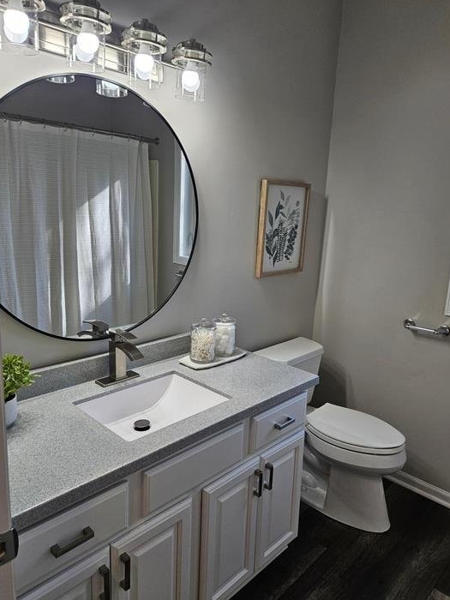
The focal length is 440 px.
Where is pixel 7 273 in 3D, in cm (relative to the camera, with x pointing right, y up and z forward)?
(-68, 8, 138)

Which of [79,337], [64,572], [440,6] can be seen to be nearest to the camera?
[64,572]

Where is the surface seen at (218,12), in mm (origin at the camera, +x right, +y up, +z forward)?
(-28, 1180, 1814)

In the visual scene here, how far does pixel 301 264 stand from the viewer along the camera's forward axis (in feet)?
8.39

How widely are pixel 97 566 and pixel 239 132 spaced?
1.74m

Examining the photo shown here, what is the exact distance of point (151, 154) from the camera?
5.57 ft

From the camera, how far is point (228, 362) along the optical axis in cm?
188

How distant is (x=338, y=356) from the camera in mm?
2729

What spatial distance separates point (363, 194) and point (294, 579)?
193cm

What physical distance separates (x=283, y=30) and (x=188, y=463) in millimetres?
1978

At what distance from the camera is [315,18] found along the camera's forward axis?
2276 millimetres

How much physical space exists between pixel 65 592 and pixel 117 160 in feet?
4.33

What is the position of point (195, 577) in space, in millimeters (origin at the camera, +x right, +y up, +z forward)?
(-100, -921, 1484)

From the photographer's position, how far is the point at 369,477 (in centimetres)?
213

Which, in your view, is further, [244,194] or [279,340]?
[279,340]

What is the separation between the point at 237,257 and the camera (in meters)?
2.17

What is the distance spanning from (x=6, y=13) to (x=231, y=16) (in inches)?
39.2

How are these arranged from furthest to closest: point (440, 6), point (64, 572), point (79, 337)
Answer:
point (440, 6), point (79, 337), point (64, 572)

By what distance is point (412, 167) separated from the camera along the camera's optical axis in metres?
2.30

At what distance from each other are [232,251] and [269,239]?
0.86 ft

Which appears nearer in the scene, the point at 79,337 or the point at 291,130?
the point at 79,337

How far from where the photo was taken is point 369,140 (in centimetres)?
244

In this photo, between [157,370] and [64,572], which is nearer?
[64,572]
